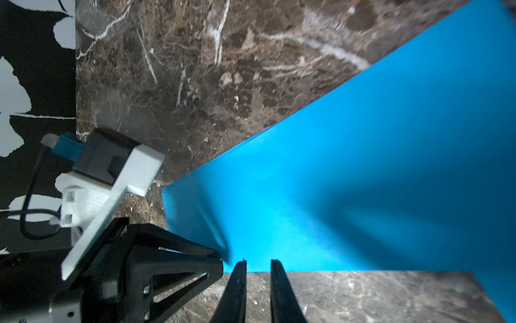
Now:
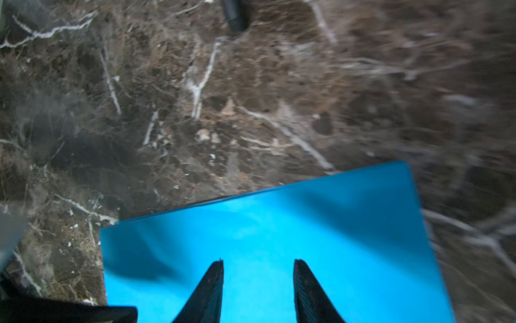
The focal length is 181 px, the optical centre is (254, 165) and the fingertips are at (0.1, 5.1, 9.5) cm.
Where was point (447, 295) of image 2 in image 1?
out of view
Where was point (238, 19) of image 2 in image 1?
out of view
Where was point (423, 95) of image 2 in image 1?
out of view
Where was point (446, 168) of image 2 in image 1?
out of view
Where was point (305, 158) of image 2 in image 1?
[339, 68]
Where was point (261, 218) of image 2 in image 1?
[283, 148]
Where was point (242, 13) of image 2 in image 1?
out of view
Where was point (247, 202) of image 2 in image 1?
[269, 136]
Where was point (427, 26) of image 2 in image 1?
out of view
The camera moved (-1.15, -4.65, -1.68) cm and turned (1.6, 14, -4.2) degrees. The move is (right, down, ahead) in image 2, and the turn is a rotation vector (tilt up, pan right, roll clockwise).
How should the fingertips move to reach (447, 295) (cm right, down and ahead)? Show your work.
Match in image 1: out of view, so can't triangulate
Depth ≈ 11.6 cm
Right of the camera ≈ 12.4 cm
Down from the camera ≈ 7.8 cm
Offset = (right, down, depth) - fingertips = (12.4, 7.8, 11.6) - (0.1, 5.1, 9.5) = (12.3, 2.7, 2.1) cm
If I closed now, would that point be between the fingertips? no
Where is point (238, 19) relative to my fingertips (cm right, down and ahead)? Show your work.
Match in image 1: out of view, so can't triangulate
Depth ≈ 14.9 cm
Right of the camera ≈ -1.4 cm
Down from the camera ≈ -11.2 cm
Offset = (right, down, depth) - fingertips = (-1.4, -11.2, 14.9) - (0.1, 5.1, 9.5) = (-1.5, -16.3, 5.4) cm
If I closed now, would that point be between the fingertips? no
